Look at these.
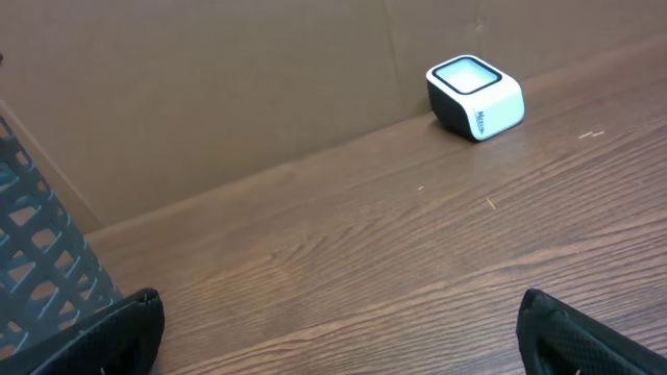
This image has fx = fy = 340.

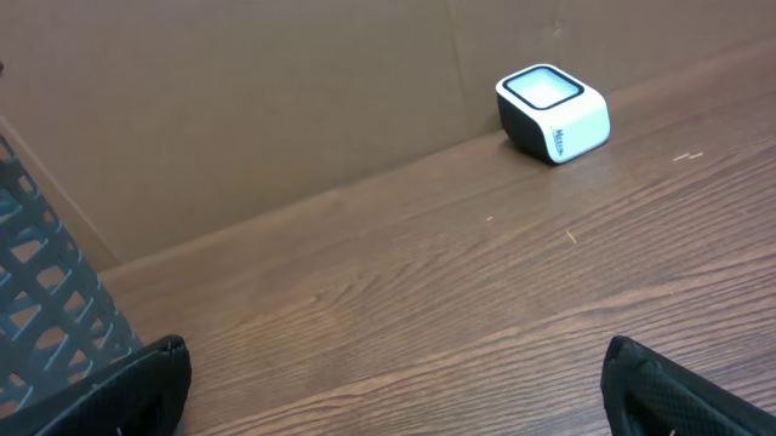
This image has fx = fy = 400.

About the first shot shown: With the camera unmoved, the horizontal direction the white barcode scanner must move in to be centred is left.
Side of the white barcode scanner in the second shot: right.
